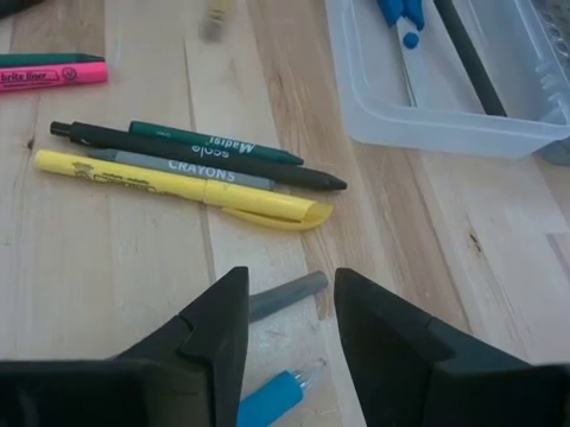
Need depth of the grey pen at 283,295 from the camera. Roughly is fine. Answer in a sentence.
The depth at the grey pen at 283,295 is 7 inches.
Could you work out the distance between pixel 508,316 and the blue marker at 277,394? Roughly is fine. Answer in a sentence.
Going straight from pixel 508,316 to the blue marker at 277,394 covers 5 inches.
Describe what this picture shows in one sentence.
A black gripper reaches over a wooden table scattered with pens, crayons and highlighters, with a clear plastic box holding blue-handled scissors at the upper right.
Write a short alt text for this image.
Gripper above pens and crayons on a wooden table
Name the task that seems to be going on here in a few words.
Picking up scattered stationery
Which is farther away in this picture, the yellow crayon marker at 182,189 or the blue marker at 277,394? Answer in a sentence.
Of the pair the yellow crayon marker at 182,189 and the blue marker at 277,394, the one farther out is the yellow crayon marker.
